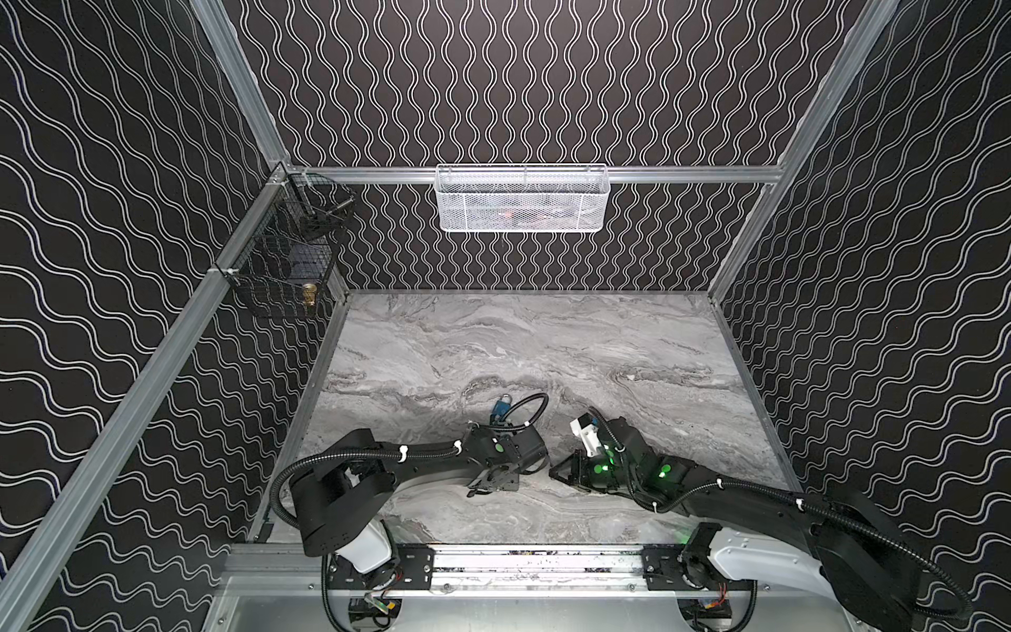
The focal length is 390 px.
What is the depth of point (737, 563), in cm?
59.7
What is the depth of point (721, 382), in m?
1.02
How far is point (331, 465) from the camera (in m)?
0.48
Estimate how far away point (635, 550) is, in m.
0.79
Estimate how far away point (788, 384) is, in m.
0.93
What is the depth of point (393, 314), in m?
1.17
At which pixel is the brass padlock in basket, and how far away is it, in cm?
(309, 289), 82.8 cm
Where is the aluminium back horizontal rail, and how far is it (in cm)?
(767, 173), 93.6 cm
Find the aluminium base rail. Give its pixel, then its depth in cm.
(423, 570), 75.2 cm
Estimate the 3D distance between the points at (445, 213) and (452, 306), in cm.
36.1
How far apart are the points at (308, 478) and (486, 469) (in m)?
0.24
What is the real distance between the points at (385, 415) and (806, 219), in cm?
108.0
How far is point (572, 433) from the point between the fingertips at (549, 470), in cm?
9.2
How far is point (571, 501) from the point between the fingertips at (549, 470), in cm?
9.7
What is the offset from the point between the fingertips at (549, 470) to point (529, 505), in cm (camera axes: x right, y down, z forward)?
-4.1, 8.4, 2.8
